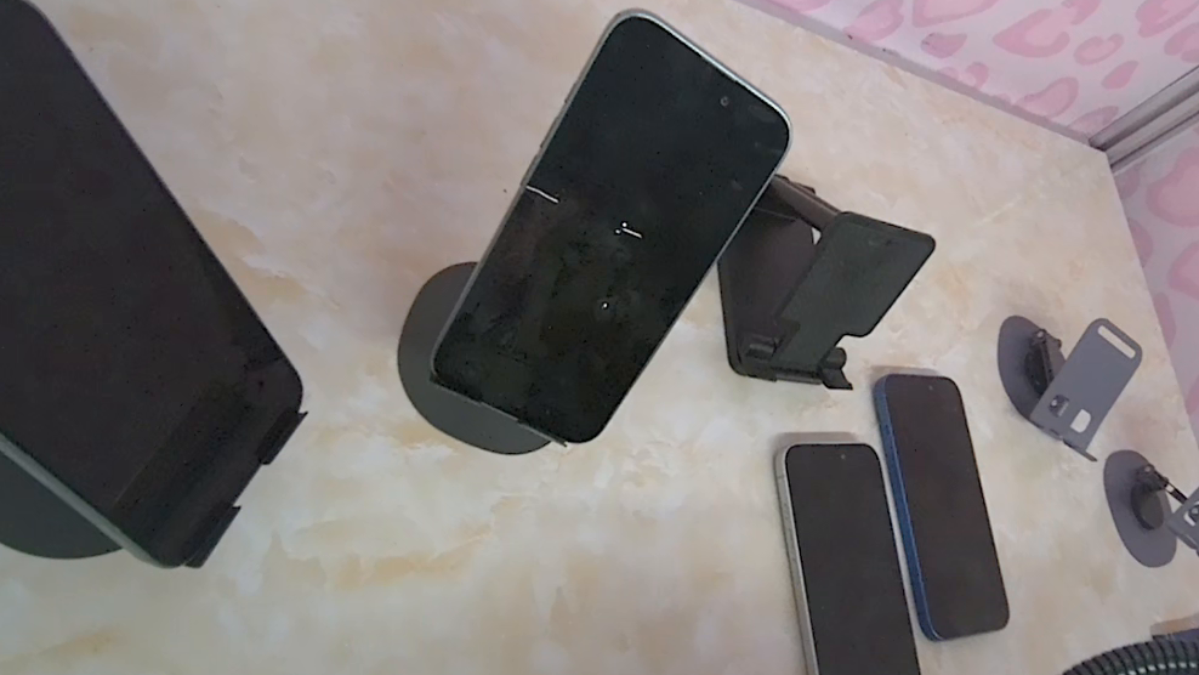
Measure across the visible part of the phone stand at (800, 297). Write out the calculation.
Physical span: about 10.1 cm
Endpoints: (753, 376), (851, 213)
Span in the image = sqrt((851 - 753)^2 + (376 - 213)^2) = 190 px
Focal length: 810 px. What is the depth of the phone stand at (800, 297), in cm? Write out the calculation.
Depth = focal length * physical span / span in the image = 810 * 10.1 / 190 = 43.1 cm
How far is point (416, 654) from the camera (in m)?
0.310
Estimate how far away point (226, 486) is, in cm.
26.4
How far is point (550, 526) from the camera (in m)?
0.357
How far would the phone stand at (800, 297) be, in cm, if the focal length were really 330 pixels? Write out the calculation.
Depth = focal length * physical span / span in the image = 330 * 10.1 / 190 = 17.5 cm
